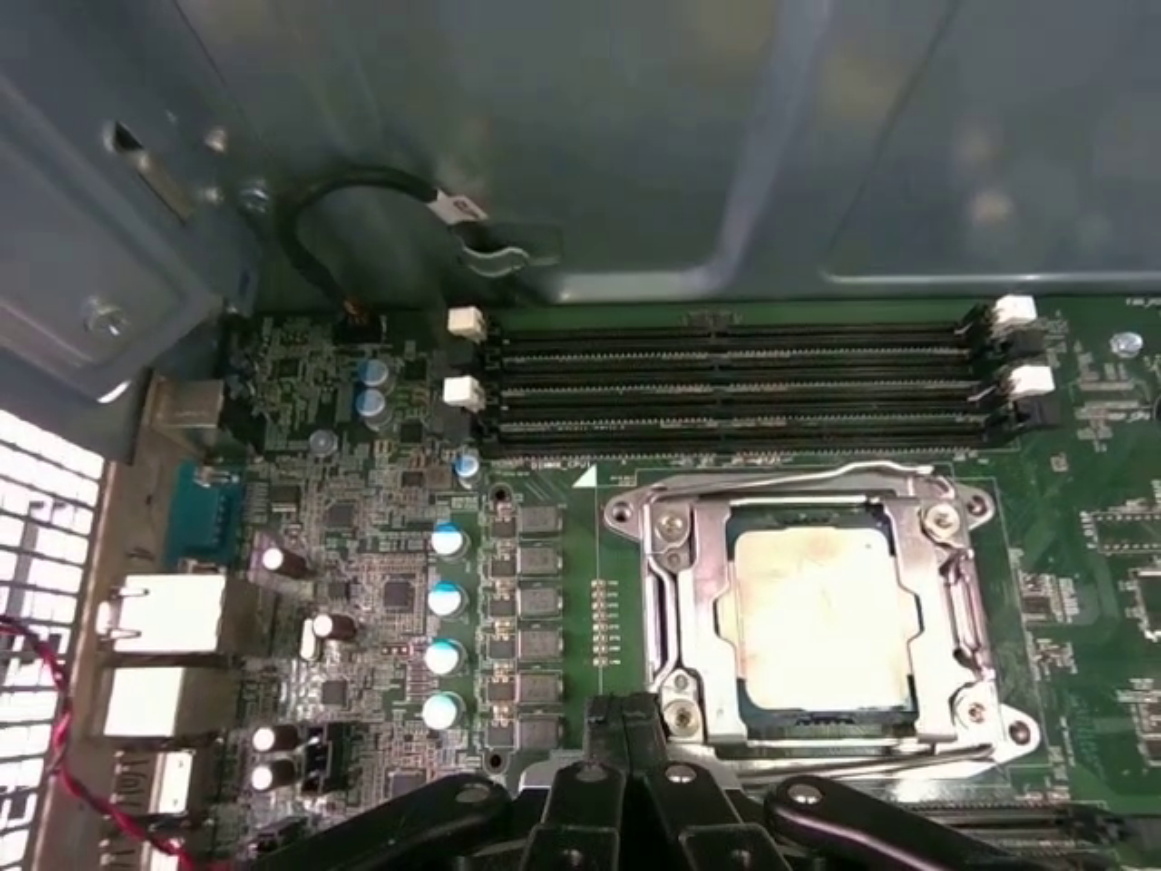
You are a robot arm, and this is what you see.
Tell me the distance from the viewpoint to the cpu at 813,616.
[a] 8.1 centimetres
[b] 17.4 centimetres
b
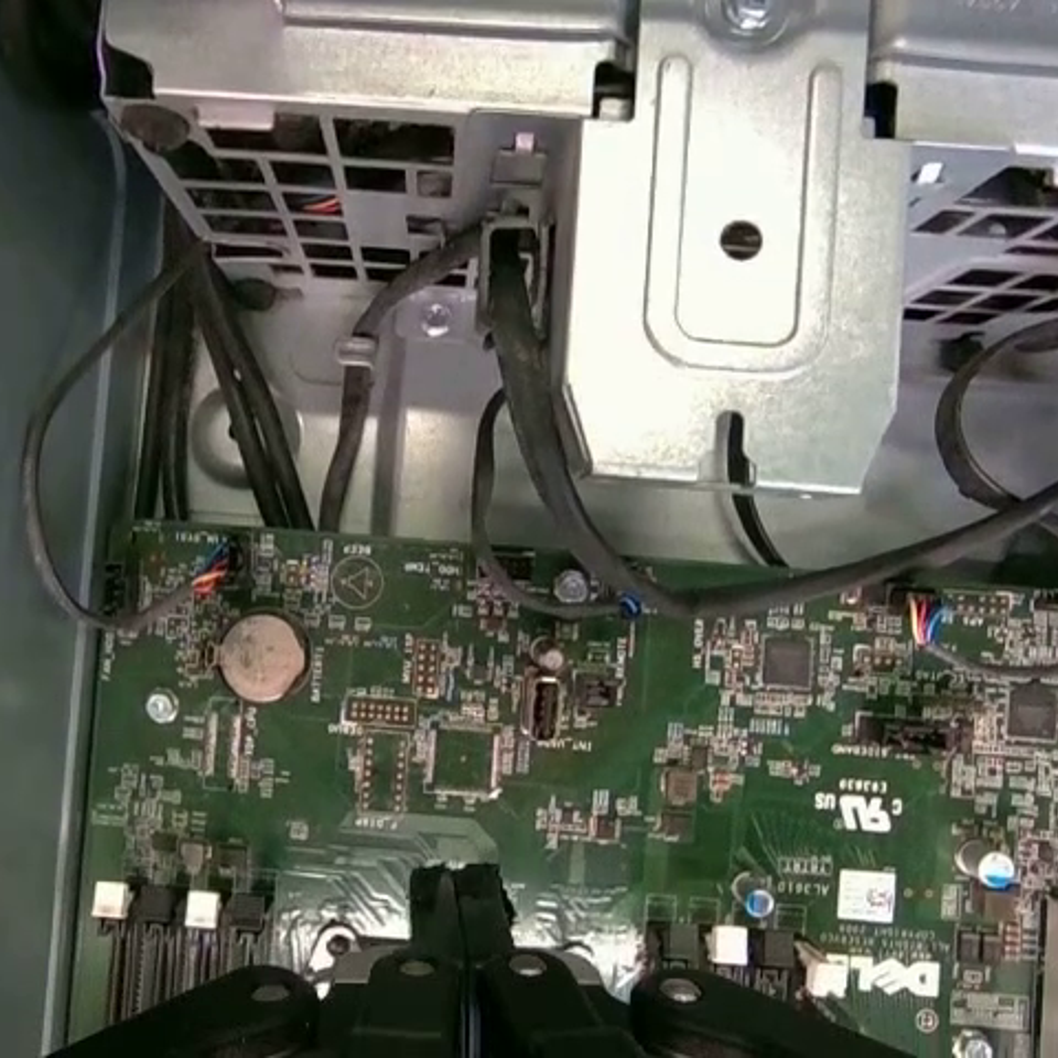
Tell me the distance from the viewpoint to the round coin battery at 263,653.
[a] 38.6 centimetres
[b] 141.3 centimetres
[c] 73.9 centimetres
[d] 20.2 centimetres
d
